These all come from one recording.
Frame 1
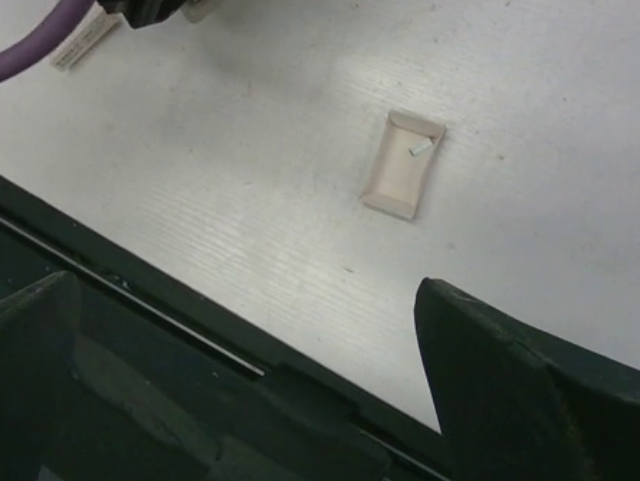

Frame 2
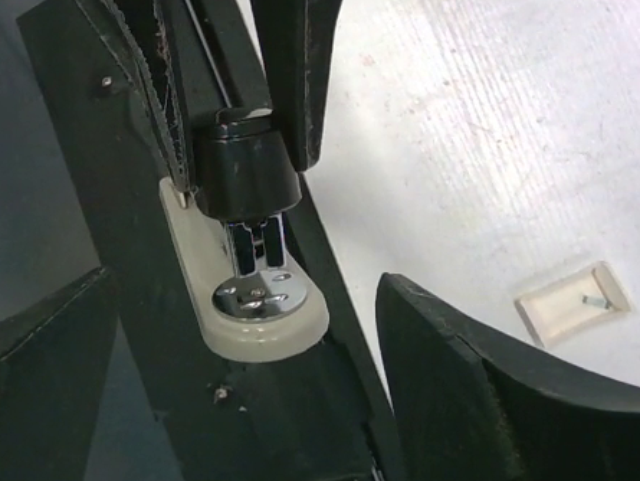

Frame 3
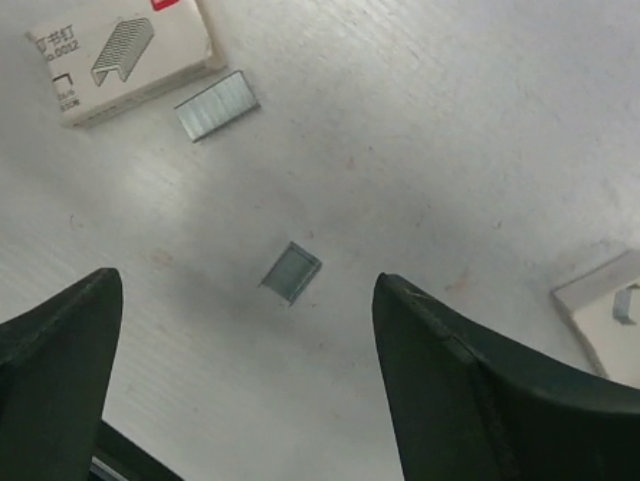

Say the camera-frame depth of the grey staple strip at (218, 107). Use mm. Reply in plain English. Somewhere near 180 millimetres.
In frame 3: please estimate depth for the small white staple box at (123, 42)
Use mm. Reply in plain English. The camera is 163 millimetres from the small white staple box at (123, 42).
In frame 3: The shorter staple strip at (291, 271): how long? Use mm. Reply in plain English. Roughly 18 millimetres at its longest.
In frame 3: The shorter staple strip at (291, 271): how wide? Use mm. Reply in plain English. About 13 millimetres.
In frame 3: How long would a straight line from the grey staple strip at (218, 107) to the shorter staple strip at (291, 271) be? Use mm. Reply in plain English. About 59 millimetres apart.
